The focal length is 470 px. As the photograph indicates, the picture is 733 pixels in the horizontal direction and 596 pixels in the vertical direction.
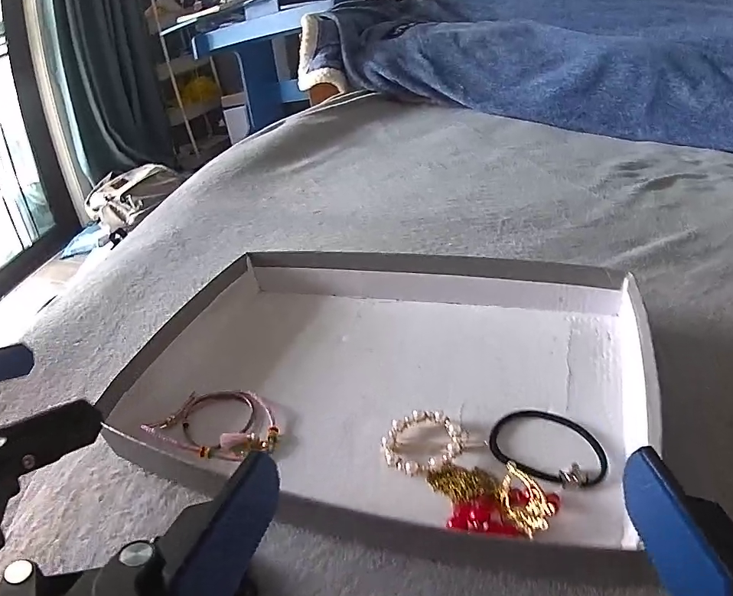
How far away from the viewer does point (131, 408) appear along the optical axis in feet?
0.887

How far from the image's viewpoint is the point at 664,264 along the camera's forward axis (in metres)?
0.333

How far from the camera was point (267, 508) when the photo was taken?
0.102m

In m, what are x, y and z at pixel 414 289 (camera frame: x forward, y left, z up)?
(0.332, -0.034, 0.006)

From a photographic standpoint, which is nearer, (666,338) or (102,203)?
(666,338)

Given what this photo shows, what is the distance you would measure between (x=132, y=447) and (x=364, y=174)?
1.526 feet

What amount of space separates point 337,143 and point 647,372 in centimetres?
64.0

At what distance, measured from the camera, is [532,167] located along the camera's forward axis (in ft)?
1.793

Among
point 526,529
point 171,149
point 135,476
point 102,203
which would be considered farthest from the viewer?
point 171,149

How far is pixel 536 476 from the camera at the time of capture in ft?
0.643

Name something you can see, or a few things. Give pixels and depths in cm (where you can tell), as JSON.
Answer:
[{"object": "pearl bracelet", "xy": [426, 442]}, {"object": "shallow white tray", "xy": [422, 335], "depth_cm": 30.5}, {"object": "blue blanket", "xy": [644, 60], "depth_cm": 65.7}, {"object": "black hair tie", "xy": [548, 446]}]

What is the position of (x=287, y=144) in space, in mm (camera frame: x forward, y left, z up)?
(709, 129, 239)

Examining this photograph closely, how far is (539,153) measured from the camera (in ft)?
1.961

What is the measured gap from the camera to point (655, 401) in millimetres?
180

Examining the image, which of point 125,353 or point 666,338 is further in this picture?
point 125,353

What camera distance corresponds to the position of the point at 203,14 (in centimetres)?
128.2

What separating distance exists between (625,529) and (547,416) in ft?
0.248

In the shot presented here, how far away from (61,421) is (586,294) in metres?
0.294
